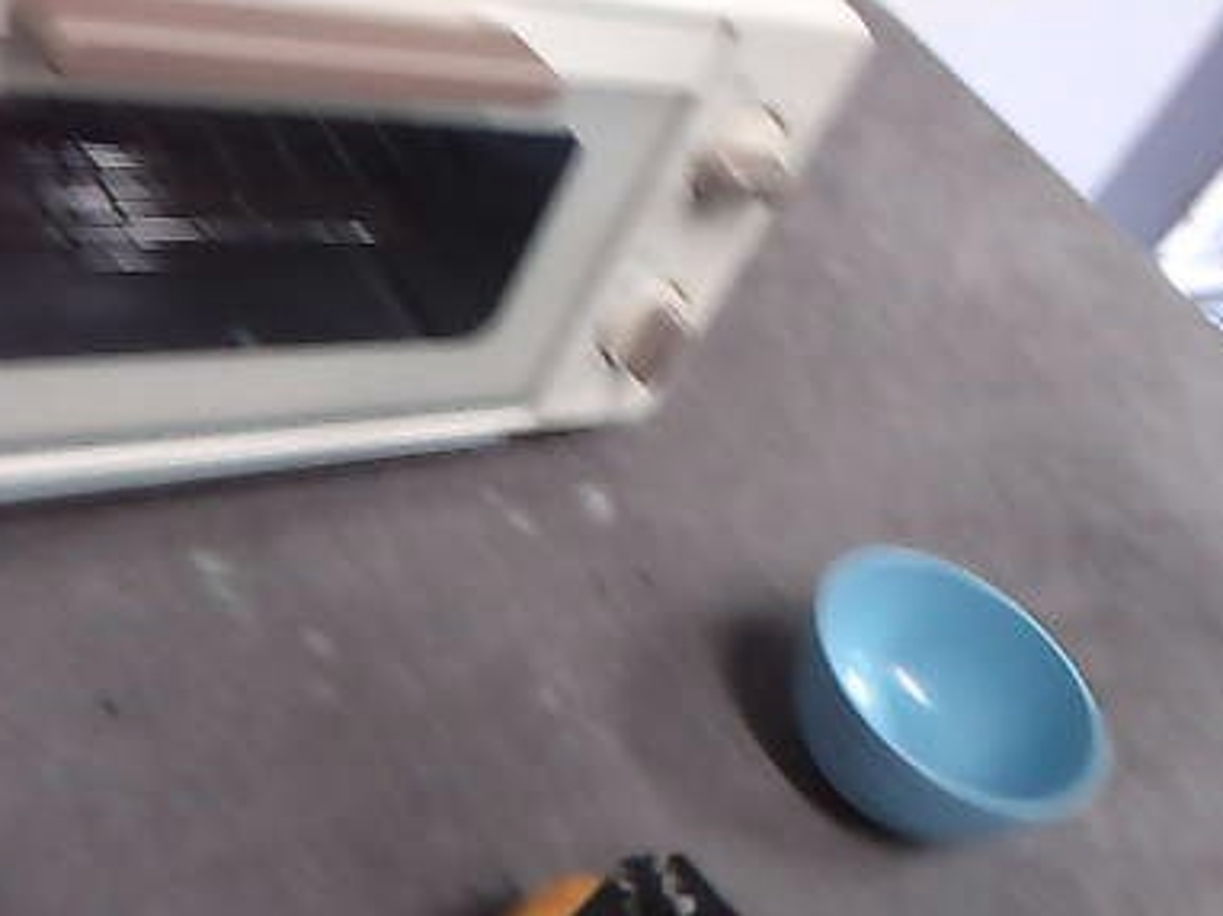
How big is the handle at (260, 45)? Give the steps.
Physical span ≈ 13.2 cm
Opposite edges: (14, 20), (555, 77)
Span in pixels = √((555 − 14)² + (77 − 20)²) = 544 px
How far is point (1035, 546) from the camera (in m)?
0.719
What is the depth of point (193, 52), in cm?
31.9
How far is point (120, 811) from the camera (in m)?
0.404
